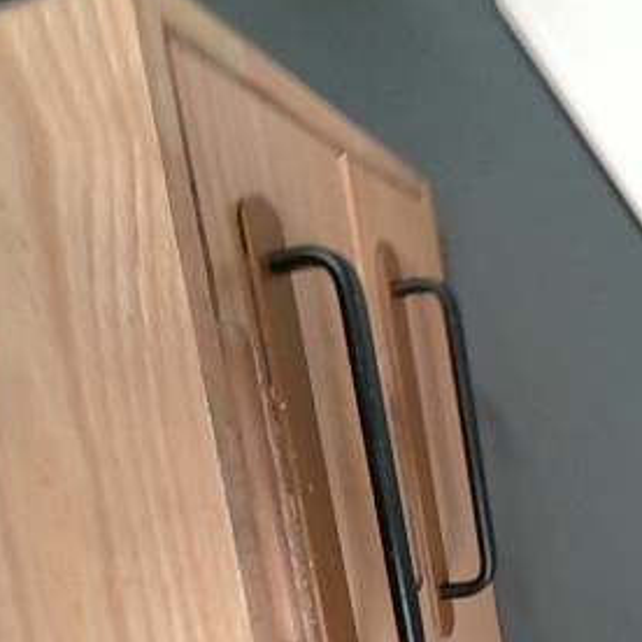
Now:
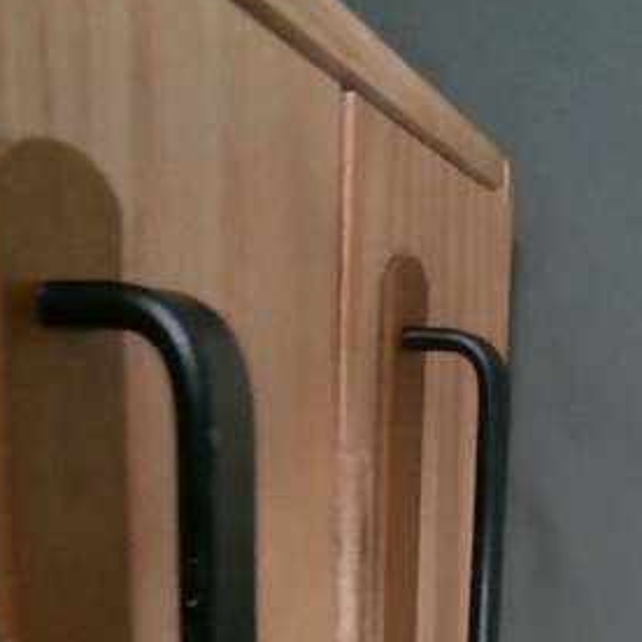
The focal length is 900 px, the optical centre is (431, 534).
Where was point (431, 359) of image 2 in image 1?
[409, 301]
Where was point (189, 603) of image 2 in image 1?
[354, 369]
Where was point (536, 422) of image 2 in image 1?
[475, 349]
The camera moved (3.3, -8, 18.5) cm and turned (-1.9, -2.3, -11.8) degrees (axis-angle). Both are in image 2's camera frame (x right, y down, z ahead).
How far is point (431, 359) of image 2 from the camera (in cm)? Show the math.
Match in image 1: (409, 301)
Lens distortion: small
Without the rotation = (409, 301) rotated by (1.9, 2.3, 11.8) degrees = (497, 273)
Shift in y = 273 - 359 = -86 px
Pixels from centre = 273 - 534 = -261 px
Depth = (focal length × move down - pixels from centre × move ahead) / shift = (900 × (-8) - (-261) × 18.5) / (-86) = (-7200 - (-4828.5)) / (-86) = -2371.5 / (-86) = 27.6 cm
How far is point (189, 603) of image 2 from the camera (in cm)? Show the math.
Match in image 1: (354, 369)
Lens distortion: small
Without the rotation = (354, 369) rotated by (1.9, 2.3, 11.8) degrees = (428, 330)
Shift in y = 330 - 603 = -273 px
Pixels from centre = 330 - 534 = -204 px
Depth = (focal length × move down - pixels from centre × move ahead) / shift = (900 × (-8) - (-204) × 18.5) / (-273) = (-7200 - (-3774)) / (-273) = -3426 / (-273) = 12.5 cm
